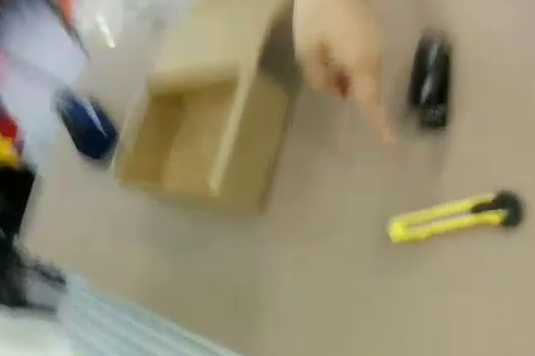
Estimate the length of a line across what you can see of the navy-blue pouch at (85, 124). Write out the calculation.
True size ≈ 8.7 cm
Opposite edges: (69, 134), (107, 113)
Apparent size = √((107 - 69)² + (134 - 113)²) = 43 px
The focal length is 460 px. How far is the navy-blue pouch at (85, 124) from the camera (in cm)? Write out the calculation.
Depth = focal length · true size / apparent size = 460 · 8.7 / 43 = 93.1 cm
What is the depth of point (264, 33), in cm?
56.9
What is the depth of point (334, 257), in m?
0.516
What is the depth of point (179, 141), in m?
0.765
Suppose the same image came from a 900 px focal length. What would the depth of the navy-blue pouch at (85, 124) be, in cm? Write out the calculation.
Depth = focal length · true size / apparent size = 900 · 8.7 / 43 = 182.1 cm
